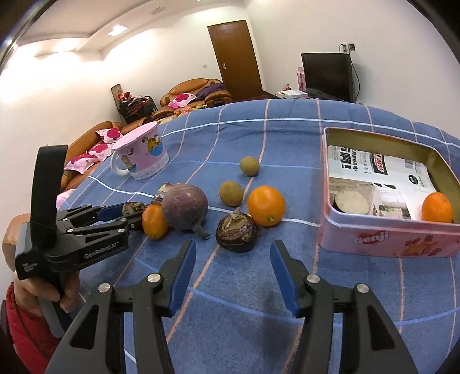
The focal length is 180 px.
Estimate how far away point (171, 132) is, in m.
0.380
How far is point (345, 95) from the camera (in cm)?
106.3
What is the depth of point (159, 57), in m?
2.804
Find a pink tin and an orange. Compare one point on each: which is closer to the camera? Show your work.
Pink tin: pixel (355, 234), depth ≈ 10.5 cm
Orange: pixel (266, 201), depth ≈ 15.4 cm
Compare the depths: 10.5 < 15.4
Answer: pink tin
